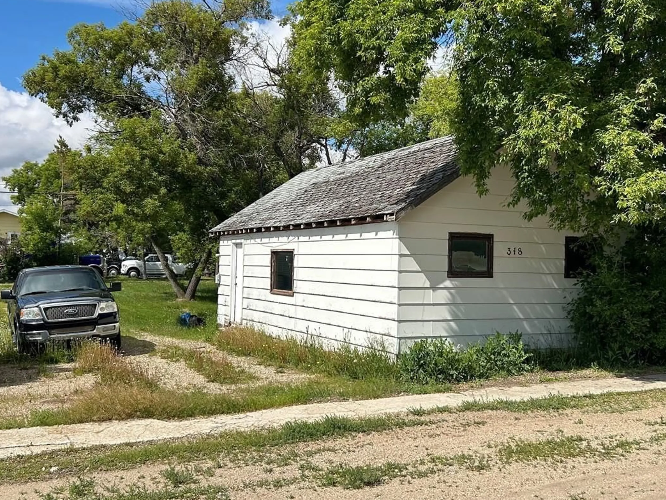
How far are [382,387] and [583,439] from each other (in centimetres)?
359

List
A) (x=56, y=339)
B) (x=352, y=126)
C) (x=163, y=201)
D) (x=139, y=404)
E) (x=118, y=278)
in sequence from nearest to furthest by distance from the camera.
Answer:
(x=139, y=404)
(x=56, y=339)
(x=352, y=126)
(x=163, y=201)
(x=118, y=278)

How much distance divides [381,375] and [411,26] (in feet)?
18.1

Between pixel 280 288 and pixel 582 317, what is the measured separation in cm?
703

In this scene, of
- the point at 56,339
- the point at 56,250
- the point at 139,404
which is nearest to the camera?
the point at 139,404

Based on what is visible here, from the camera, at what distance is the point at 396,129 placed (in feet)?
104

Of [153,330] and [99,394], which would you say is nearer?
[99,394]

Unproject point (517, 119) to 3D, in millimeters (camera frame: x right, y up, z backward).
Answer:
(2652, 1874, -9957)

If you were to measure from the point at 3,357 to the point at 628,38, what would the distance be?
12.4m

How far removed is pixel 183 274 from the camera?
4915 centimetres

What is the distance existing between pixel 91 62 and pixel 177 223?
323 inches

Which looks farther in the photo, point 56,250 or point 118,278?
point 118,278

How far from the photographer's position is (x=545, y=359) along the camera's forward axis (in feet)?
41.9

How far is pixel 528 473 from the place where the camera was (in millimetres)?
6448

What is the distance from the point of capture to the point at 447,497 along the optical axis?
582 centimetres

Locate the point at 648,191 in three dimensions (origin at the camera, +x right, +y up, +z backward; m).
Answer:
(4.15, 0.77, -9.02)

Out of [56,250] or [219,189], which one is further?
[56,250]

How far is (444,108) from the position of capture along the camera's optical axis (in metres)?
16.0

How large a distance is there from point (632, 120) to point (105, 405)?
810cm

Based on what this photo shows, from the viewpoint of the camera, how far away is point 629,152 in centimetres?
910

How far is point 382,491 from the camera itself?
19.7ft

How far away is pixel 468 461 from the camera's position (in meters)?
6.88

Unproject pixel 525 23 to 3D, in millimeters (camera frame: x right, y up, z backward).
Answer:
(2701, 3169, -9691)
